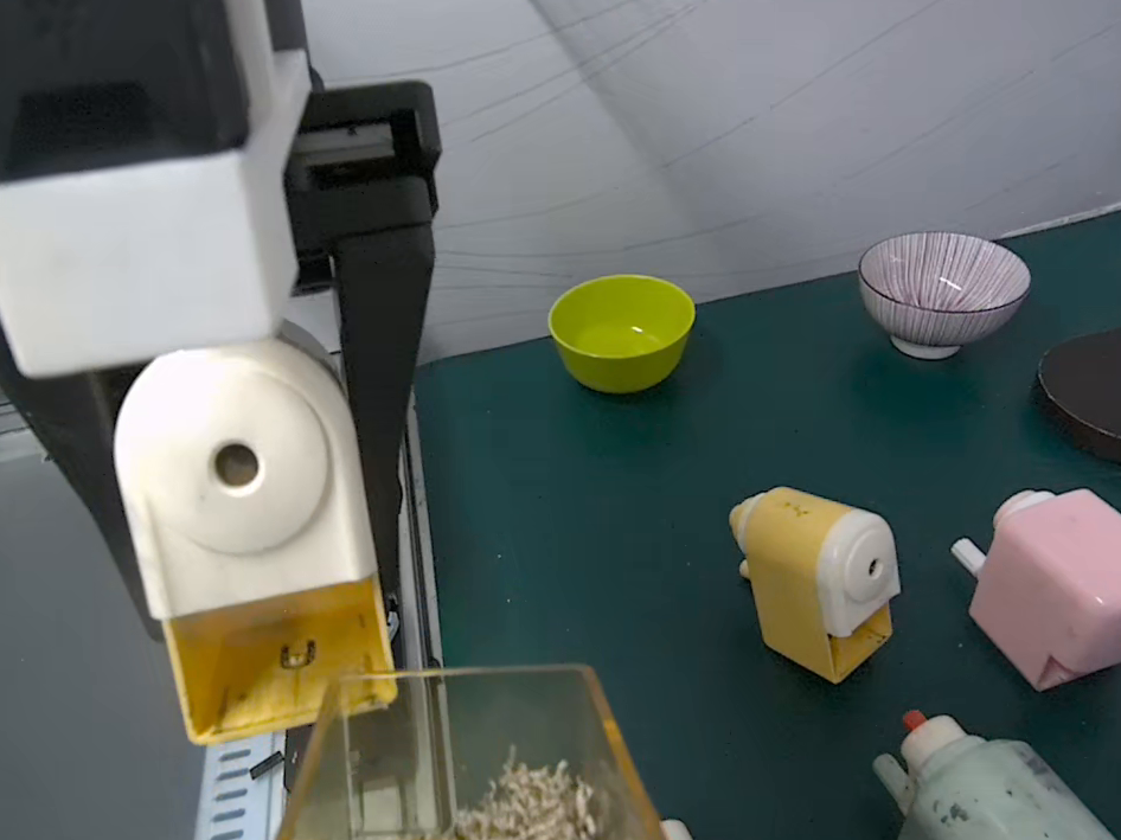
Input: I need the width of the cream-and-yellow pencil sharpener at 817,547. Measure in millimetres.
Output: About 72 millimeters.
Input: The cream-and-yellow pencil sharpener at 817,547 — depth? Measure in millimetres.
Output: About 395 millimeters.
